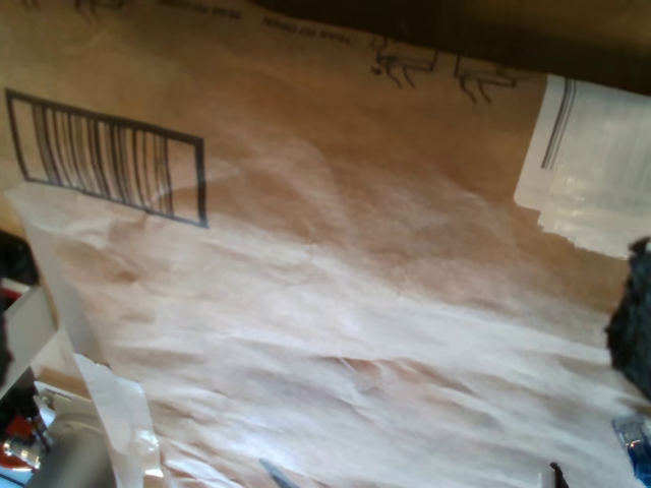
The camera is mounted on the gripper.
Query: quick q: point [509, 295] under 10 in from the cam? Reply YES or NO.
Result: YES
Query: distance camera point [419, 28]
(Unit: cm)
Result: roughly 25.7 cm
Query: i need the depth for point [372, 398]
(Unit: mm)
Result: roughly 311 mm
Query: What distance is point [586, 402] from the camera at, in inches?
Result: roughly 10.3 in
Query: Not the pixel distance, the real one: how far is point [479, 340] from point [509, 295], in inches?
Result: roughly 1.5 in
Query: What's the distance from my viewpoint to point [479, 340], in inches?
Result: roughly 9.5 in
